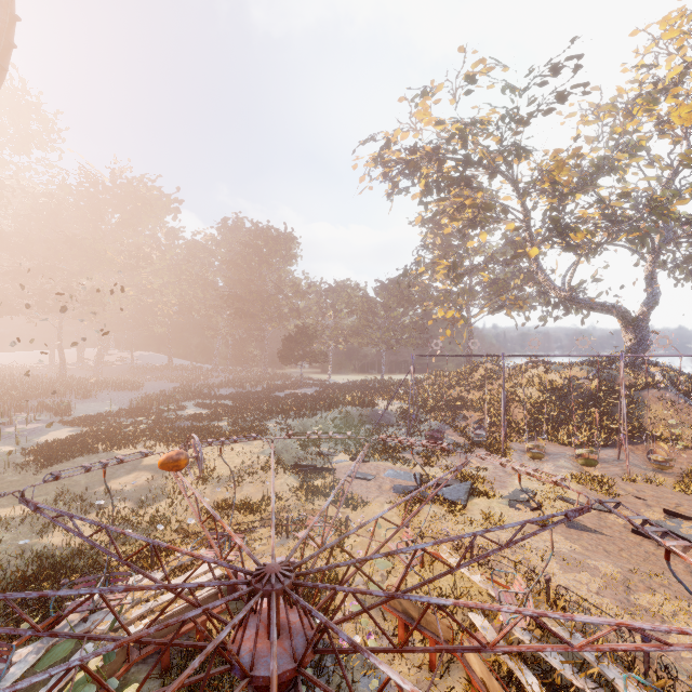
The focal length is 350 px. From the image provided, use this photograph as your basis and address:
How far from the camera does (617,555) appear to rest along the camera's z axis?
11.0 meters

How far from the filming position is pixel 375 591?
4.10 meters

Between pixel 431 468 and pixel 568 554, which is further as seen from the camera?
pixel 431 468

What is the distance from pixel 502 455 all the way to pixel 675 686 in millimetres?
15015

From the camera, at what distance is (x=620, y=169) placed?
28062 mm

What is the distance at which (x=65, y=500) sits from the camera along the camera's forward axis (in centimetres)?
1393

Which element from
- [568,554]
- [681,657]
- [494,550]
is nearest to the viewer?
[494,550]

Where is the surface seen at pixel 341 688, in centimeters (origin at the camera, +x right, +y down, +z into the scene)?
(-9, 615, 622)

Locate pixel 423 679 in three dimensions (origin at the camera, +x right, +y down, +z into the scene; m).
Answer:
(1.48, 6.38, 6.62)

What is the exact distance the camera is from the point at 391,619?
811 cm

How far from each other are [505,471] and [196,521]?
1506cm

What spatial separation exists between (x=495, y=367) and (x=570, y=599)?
31970 millimetres

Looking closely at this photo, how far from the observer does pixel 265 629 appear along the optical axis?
4637 millimetres

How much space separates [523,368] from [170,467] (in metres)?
35.2

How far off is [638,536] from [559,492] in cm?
368

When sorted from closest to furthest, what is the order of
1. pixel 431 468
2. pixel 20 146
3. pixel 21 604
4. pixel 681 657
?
1. pixel 681 657
2. pixel 21 604
3. pixel 431 468
4. pixel 20 146

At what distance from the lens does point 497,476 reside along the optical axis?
17750 millimetres

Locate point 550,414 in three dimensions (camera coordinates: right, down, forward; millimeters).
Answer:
(14934, 5004, 25219)

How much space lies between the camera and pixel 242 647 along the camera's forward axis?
172 inches

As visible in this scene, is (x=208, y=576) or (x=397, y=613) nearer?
(x=397, y=613)

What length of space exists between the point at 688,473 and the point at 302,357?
122 feet

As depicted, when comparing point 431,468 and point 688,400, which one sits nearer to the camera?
point 431,468

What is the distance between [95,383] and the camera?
48.3m
